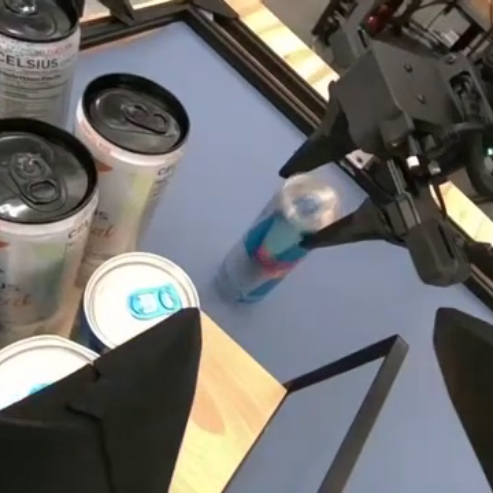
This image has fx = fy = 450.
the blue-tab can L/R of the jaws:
left
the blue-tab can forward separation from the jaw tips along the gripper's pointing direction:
3 inches
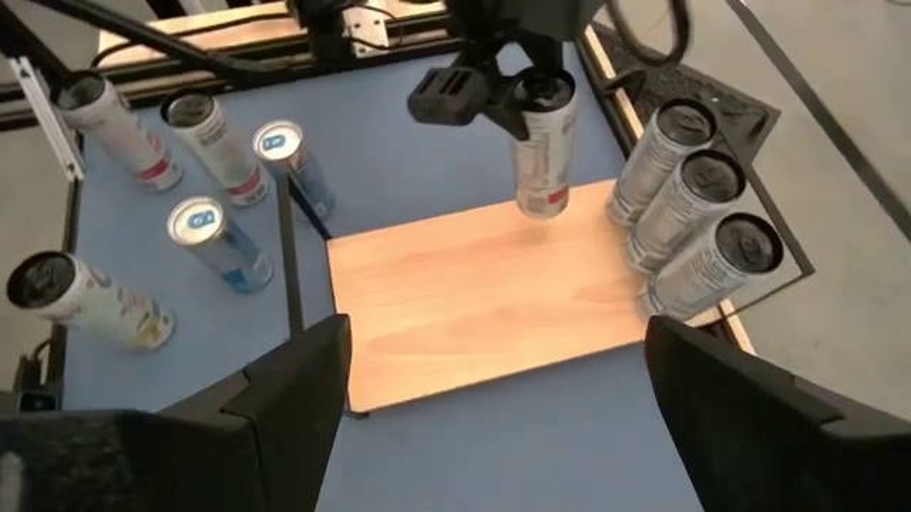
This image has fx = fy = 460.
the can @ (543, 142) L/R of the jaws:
right
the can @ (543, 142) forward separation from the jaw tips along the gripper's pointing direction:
12 inches
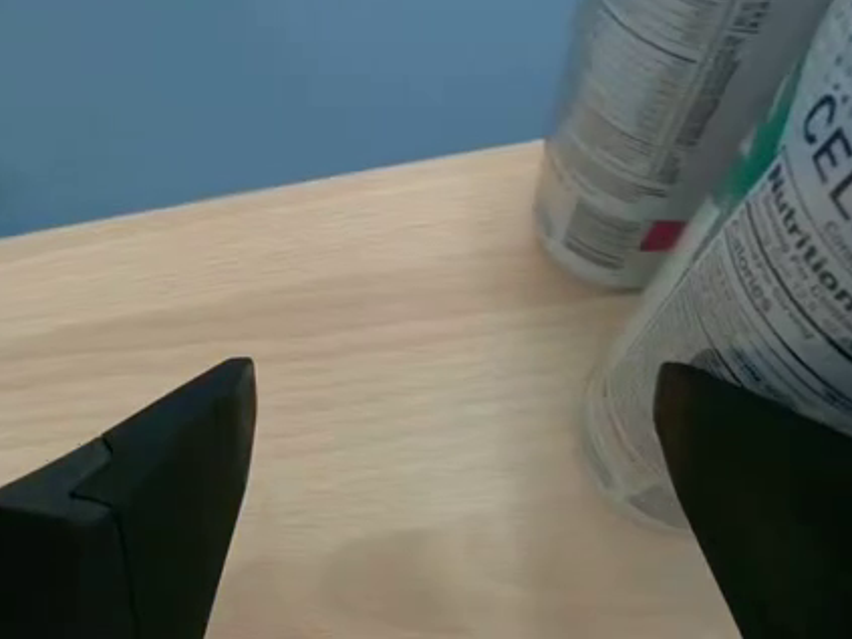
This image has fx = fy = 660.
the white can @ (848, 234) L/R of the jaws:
right
